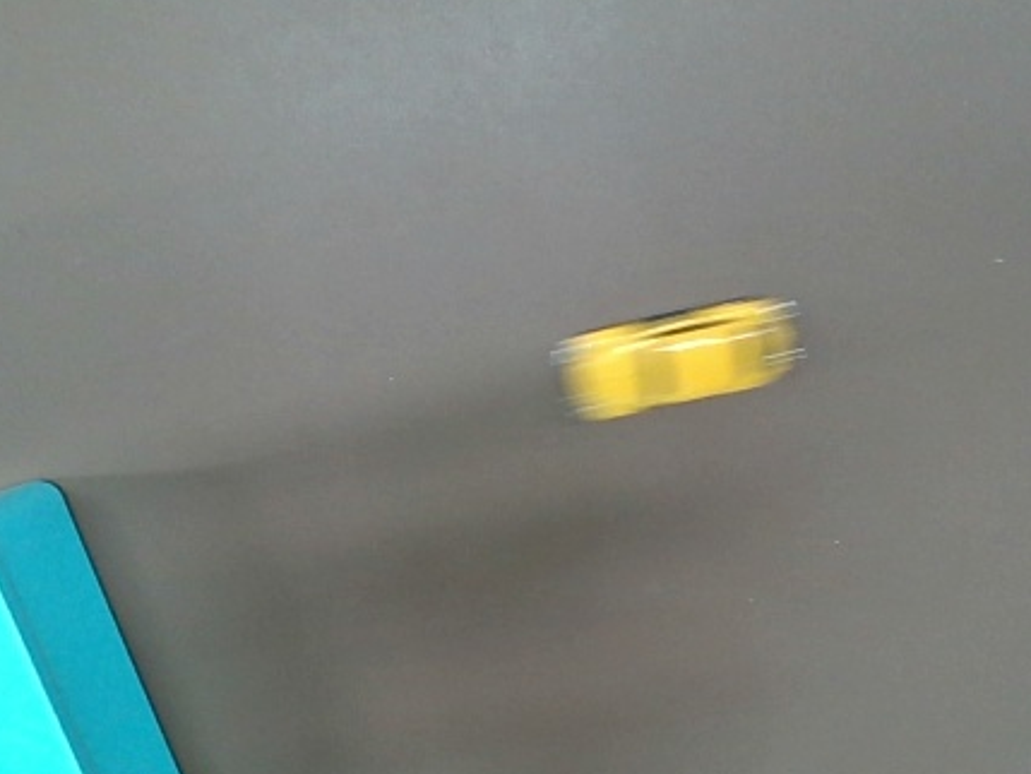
To reach the yellow beetle car from the image centre, should the gripper move towards or away from the image's right edge?
Answer: towards
If the yellow beetle car were slid straight up to the top edge of the photo, would it still be in the left half?
Answer: no
